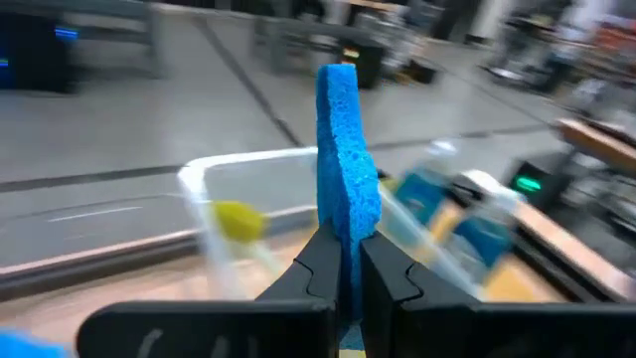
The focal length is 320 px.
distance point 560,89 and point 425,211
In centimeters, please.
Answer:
around 558.5 cm
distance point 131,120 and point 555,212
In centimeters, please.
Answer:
around 277.6 cm
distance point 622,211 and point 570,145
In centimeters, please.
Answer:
around 98.4 cm
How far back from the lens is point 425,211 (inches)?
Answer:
around 18.2 in
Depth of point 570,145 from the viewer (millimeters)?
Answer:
around 1376 mm
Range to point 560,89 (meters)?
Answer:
around 4.676 m
